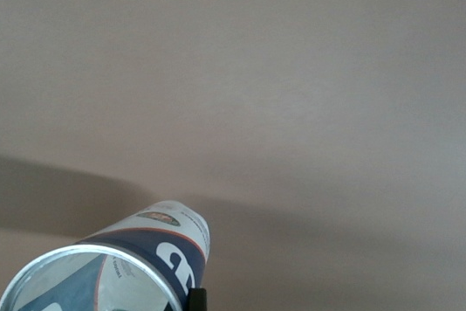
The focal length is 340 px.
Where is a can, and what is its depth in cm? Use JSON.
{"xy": [116, 279], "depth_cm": 20.9}
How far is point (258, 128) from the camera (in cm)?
41.3
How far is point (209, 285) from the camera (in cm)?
46.3
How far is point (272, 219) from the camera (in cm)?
45.7
